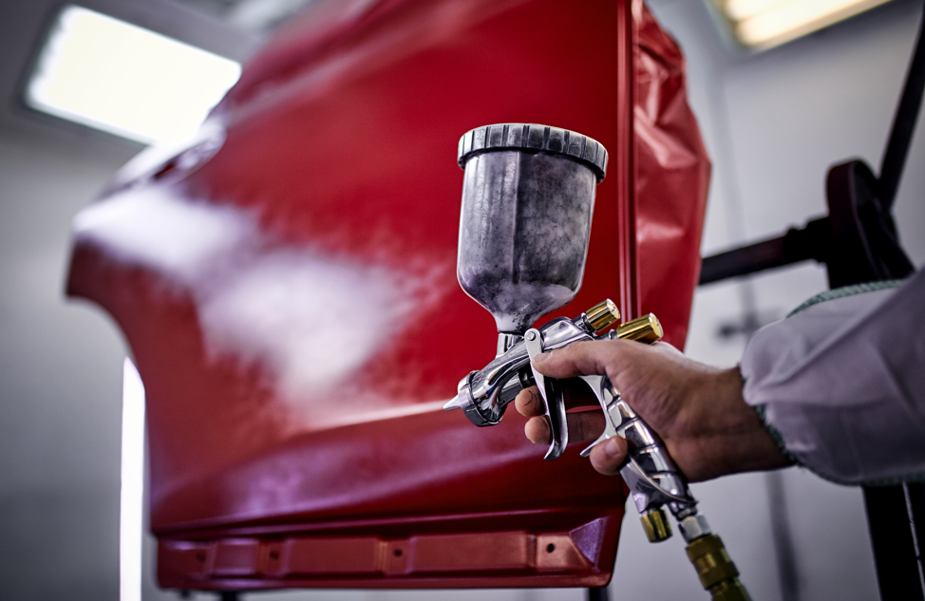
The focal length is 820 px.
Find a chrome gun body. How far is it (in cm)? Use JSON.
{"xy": [618, 415], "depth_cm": 53.5}
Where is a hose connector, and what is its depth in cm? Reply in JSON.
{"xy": [716, 569], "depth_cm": 47.1}
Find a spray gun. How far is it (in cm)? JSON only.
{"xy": [538, 283], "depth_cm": 54.6}
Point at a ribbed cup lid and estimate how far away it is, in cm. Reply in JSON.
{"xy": [535, 142], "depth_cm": 54.2}
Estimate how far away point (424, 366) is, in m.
0.75
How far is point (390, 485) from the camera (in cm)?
75.0
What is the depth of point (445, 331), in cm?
74.6
